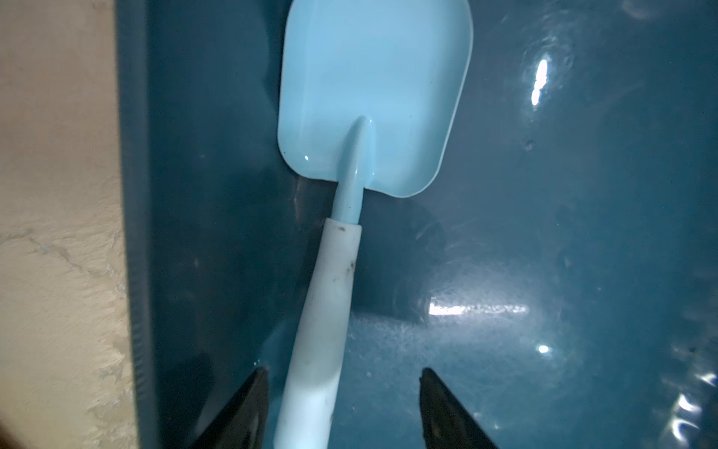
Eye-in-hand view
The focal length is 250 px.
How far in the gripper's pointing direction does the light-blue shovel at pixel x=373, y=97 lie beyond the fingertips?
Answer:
5.4 cm more.
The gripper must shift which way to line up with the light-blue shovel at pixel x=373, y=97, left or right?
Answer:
From what I can see, right.
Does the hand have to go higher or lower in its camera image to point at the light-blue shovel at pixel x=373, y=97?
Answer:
Go up to aim at the light-blue shovel at pixel x=373, y=97.
